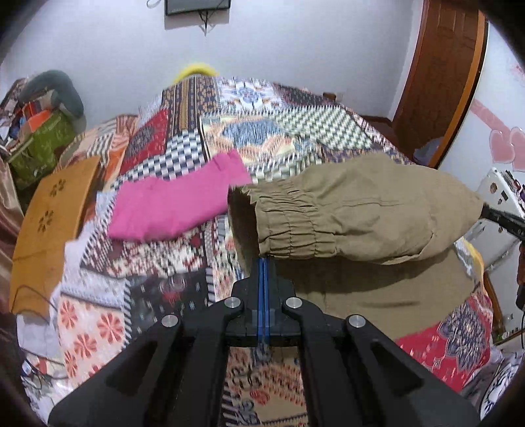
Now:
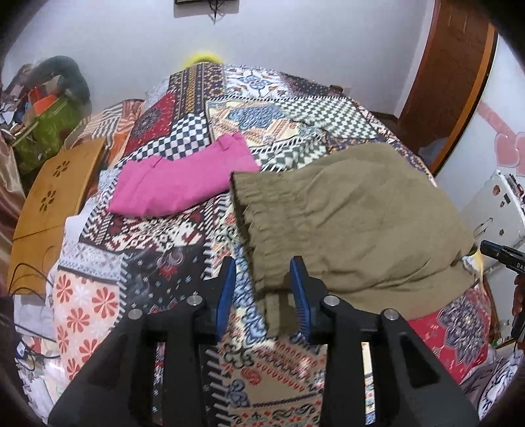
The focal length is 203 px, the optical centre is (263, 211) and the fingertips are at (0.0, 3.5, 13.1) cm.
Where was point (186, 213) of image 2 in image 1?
[185, 237]
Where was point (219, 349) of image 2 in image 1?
[227, 374]
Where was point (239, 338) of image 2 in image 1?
[246, 361]
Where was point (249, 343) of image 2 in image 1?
[255, 365]
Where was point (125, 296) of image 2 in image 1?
[130, 322]
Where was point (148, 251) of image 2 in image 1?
[150, 277]
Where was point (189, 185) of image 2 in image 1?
[187, 206]
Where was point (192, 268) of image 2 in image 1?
[195, 294]
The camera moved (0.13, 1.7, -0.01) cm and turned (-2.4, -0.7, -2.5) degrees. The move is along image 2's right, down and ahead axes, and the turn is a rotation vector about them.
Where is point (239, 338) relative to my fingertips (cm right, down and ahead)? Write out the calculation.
In image 1: (246, 361)
Lens distortion: too large to triangulate
Estimated depth ≈ 14.5 cm
Right of the camera ≈ -2.0 cm
Down from the camera ≈ 10.6 cm
Offset = (right, down, depth) − fingertips = (-2.0, 10.6, 14.5) − (0.0, 3.5, 13.1) = (-2.0, 7.1, 1.4) cm
If I closed now, would that point be between the fingertips? no
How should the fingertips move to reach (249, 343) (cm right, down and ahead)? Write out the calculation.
In image 1: (255, 365)
Lens distortion: too large to triangulate
Estimated depth ≈ 14.1 cm
Right of the camera ≈ -1.1 cm
Down from the camera ≈ 10.8 cm
Offset = (right, down, depth) − fingertips = (-1.1, 10.8, 14.1) − (0.0, 3.5, 13.1) = (-1.1, 7.3, 1.0) cm
If I closed now, would that point be between the fingertips? no
